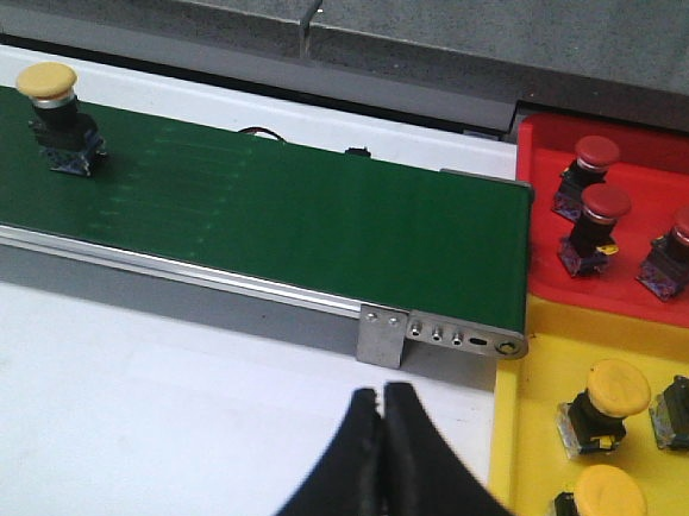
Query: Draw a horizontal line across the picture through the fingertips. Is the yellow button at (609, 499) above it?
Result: no
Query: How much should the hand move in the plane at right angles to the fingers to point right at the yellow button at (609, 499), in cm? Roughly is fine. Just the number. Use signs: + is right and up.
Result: (+12, -15)
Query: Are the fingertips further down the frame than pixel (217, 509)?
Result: no
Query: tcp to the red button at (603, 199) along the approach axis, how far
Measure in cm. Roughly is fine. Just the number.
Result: 36
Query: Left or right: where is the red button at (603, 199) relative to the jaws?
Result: right
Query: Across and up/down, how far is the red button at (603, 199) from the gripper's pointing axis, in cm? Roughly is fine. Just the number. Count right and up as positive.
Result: (+17, -4)
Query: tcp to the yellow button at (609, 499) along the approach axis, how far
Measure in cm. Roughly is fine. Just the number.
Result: 15
